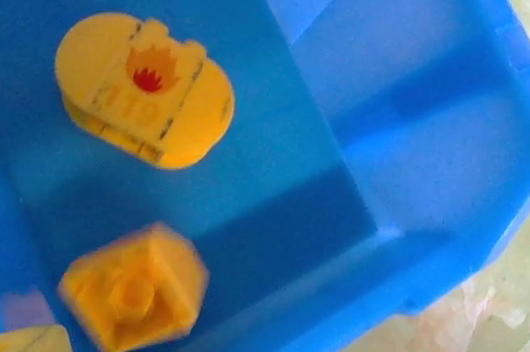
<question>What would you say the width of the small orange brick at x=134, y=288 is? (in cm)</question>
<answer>approx. 4.6cm</answer>
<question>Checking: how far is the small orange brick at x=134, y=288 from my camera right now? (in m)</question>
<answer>approx. 0.166m</answer>
